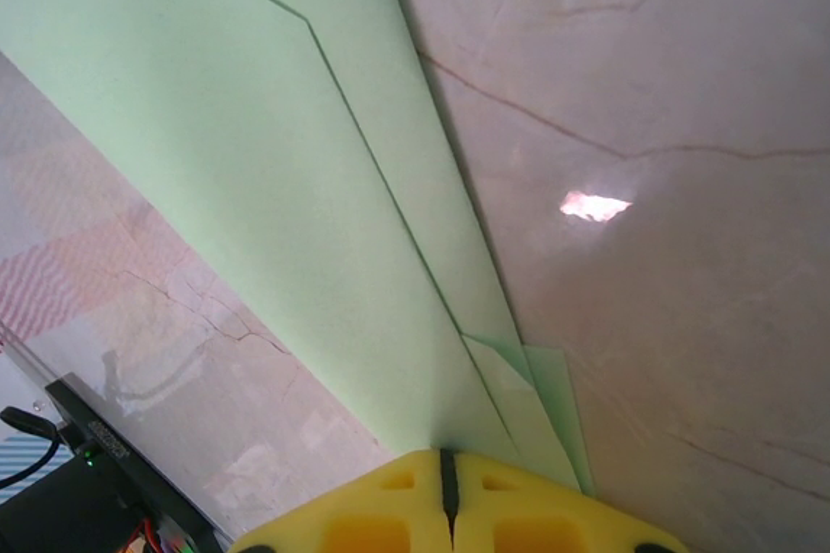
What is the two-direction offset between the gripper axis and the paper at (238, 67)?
2.7 cm to the left, 6.4 cm up
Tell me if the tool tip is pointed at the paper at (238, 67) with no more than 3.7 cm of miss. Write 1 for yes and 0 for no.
0
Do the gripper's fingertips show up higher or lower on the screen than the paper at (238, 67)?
lower
